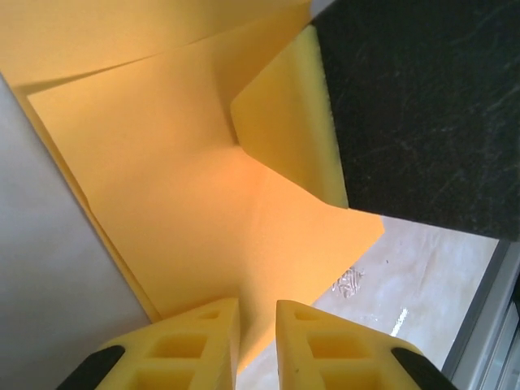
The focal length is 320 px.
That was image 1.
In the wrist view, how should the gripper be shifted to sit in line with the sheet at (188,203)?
Roughly 1.9 cm to the left and 3.3 cm up.
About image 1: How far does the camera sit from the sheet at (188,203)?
Around 8.6 cm.
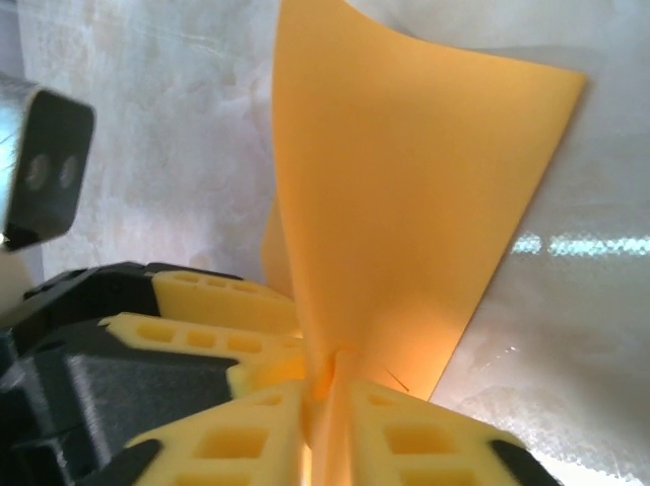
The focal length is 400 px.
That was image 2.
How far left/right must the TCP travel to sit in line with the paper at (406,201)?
2.3 cm to the right, more or less.
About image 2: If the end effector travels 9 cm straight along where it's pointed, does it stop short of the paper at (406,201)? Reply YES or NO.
NO
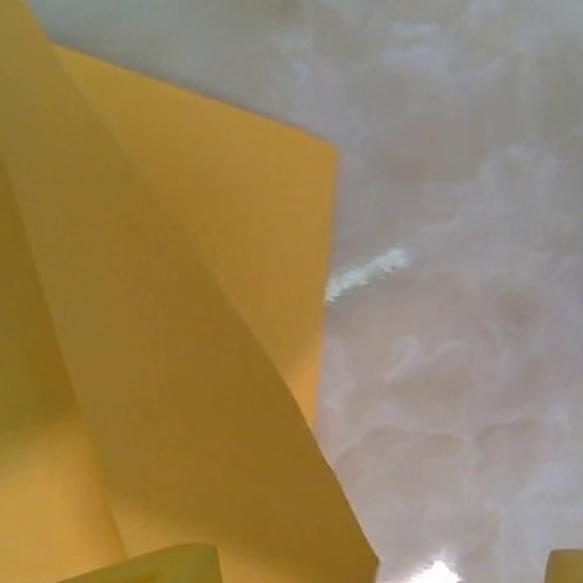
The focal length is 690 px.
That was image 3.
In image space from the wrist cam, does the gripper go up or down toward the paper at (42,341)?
Looks like up.
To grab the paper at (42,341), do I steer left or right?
My answer: left.
